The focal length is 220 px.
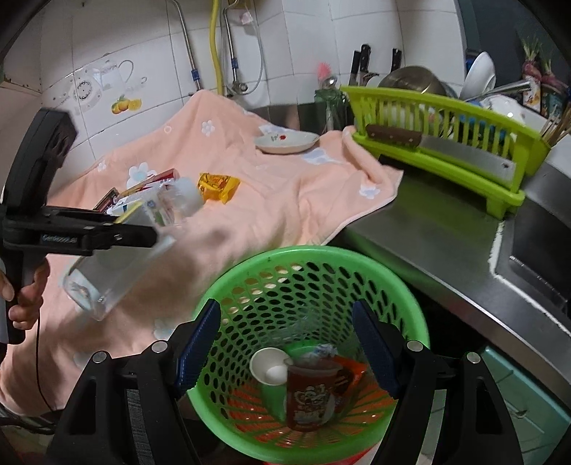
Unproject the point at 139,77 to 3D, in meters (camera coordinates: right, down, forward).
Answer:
(-0.440, -0.482, 0.449)

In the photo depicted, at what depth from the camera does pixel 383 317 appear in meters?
0.261

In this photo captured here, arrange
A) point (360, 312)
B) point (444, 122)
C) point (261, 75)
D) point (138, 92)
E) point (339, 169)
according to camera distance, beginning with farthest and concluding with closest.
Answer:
point (261, 75), point (138, 92), point (339, 169), point (444, 122), point (360, 312)

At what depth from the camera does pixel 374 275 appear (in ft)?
0.869

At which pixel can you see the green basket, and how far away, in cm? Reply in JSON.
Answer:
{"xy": [249, 273], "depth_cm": 30.3}

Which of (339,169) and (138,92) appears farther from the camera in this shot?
(138,92)

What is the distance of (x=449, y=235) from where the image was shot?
0.254m

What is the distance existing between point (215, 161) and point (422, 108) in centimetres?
50.1

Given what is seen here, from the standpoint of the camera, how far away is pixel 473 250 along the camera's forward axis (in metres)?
0.222

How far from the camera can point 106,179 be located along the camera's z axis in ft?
1.619

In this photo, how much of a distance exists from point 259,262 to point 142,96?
0.640m

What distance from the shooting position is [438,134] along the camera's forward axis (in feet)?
0.983

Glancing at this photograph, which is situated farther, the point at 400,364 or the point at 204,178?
the point at 204,178

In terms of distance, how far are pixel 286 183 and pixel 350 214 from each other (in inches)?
4.73

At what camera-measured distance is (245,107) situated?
71.8cm

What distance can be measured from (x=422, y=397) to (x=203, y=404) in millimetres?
194

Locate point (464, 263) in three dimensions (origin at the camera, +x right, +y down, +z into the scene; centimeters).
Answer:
(22.1, 3.5, 21.1)

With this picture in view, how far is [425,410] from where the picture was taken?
0.127 feet
